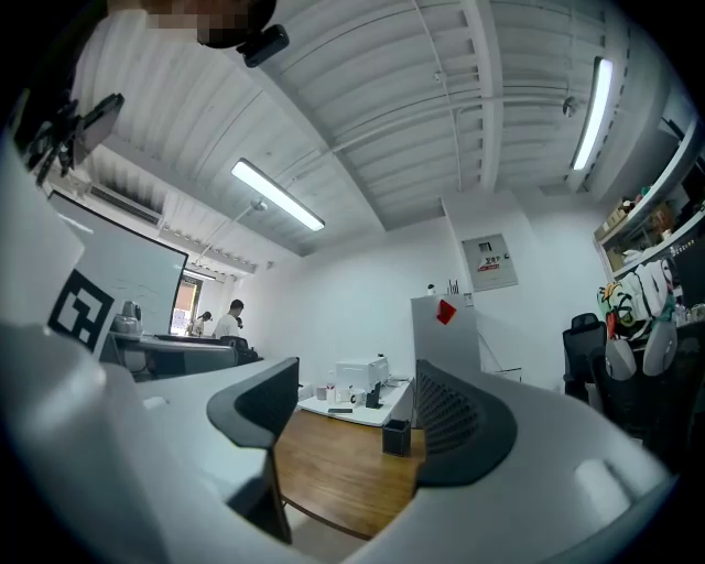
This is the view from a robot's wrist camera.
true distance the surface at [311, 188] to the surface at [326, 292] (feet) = 4.9
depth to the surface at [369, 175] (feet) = 5.5
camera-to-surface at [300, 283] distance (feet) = 9.6
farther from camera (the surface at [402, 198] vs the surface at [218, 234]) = surface at [218, 234]
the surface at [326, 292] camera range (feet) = 8.4
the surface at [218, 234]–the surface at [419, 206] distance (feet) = 11.2
